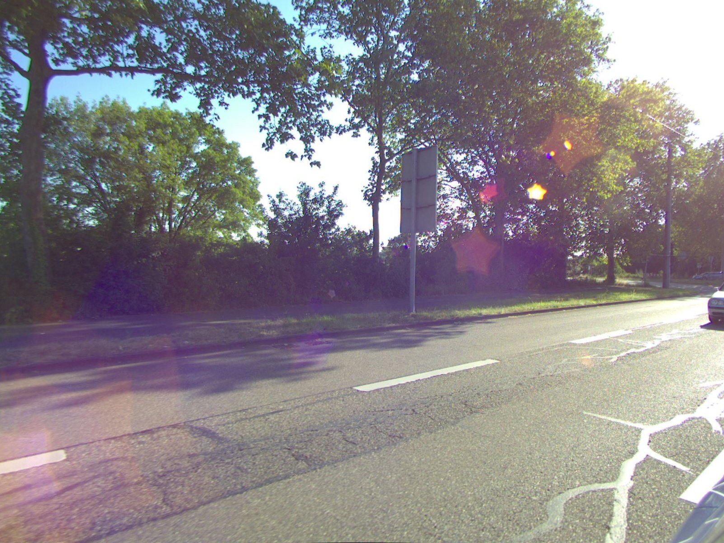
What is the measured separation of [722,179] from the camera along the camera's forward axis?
49670 millimetres

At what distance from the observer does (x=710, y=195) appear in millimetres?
52732

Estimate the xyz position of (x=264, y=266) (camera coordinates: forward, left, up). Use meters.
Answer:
(15.24, 3.29, 0.16)

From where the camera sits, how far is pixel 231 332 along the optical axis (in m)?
9.04

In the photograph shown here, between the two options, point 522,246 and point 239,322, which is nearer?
point 239,322

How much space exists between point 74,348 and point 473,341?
7.06 meters

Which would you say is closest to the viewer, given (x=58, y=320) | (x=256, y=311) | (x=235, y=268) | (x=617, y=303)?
(x=58, y=320)

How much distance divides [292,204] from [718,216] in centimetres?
5139

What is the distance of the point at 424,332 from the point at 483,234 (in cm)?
1946

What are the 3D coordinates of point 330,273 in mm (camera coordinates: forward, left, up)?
(18334, 1272, -100)

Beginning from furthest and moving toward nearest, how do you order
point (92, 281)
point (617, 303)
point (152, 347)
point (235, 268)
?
point (617, 303) > point (235, 268) > point (92, 281) > point (152, 347)

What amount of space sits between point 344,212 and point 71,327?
42.3ft

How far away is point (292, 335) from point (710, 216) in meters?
58.8

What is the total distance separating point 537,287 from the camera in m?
30.1

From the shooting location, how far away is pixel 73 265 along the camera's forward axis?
1105 centimetres

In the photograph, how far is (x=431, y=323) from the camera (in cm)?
1188

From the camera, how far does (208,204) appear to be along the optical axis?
1895 inches

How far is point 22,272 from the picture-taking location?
10189 millimetres

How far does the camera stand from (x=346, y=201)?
21.7 meters

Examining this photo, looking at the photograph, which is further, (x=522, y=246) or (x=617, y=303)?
(x=522, y=246)

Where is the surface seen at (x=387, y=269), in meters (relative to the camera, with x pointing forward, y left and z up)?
(19.97, -1.13, 0.07)

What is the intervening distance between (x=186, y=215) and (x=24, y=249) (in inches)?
1590
